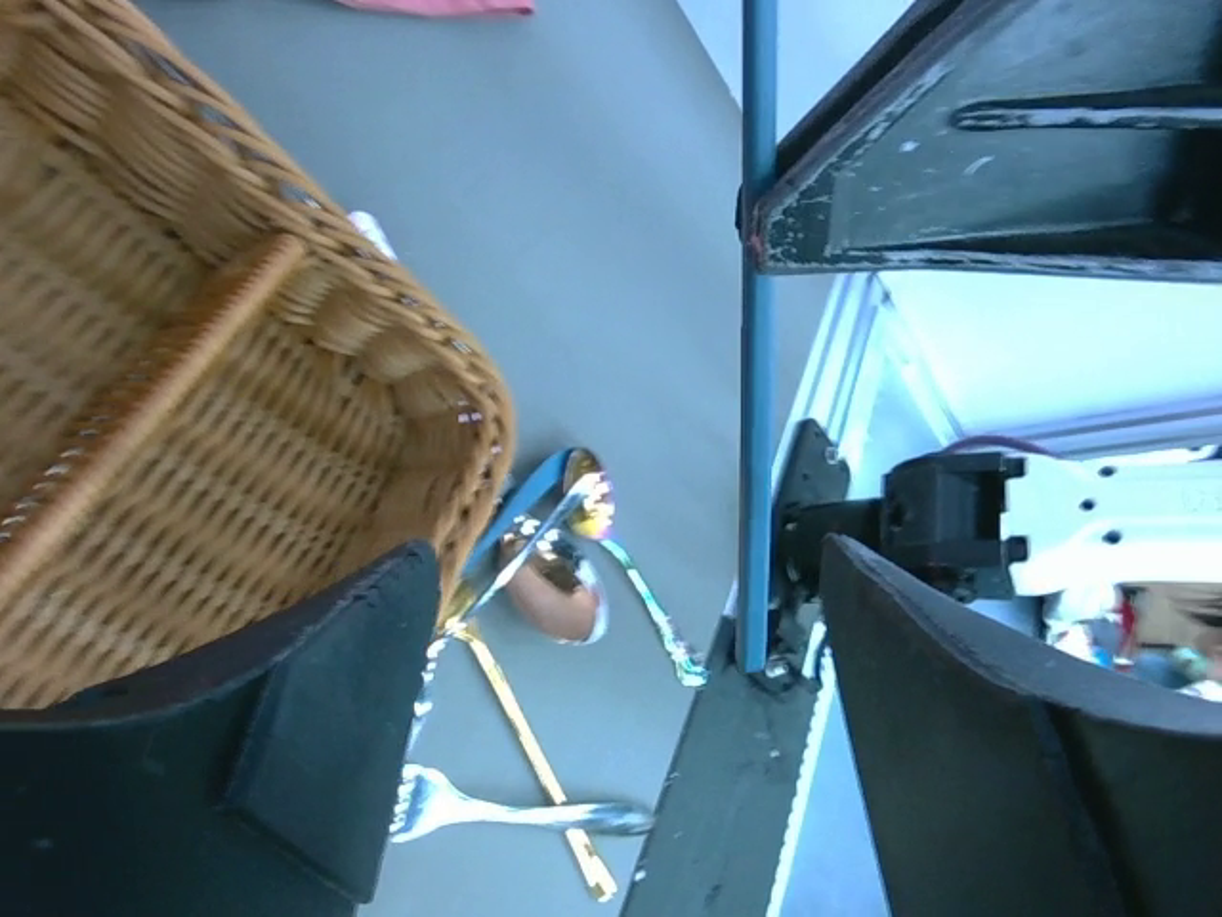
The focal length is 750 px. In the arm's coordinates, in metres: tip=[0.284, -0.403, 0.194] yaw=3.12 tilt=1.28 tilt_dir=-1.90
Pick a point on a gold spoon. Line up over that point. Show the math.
Gold spoon: pixel (592, 516)
Where the gripper would land: (290, 606)
Offset right in the image: about 0.143 m
Offset up in the image: about 0.053 m
Image right, in the arm's axes = (cos(yaw), sin(yaw)) = (cos(3.12), sin(3.12)) = (-1.000, 0.022)
Image up, in the arm's axes = (-sin(yaw), cos(yaw)) = (-0.022, -1.000)
Move = offset right * image right + offset up * image up = 0.143 * (-1.000, 0.022) + 0.053 * (-0.022, -1.000) = (-0.144, -0.050) m
Target = tip + move = (0.284, -0.403) + (-0.144, -0.050) = (0.140, -0.453) m
Length of the move = sqrt((-0.144)^2 + (-0.050)^2) = 0.152 m
Lined up to begin with (within 0.02 m)? 0.152 >= 0.02, so no
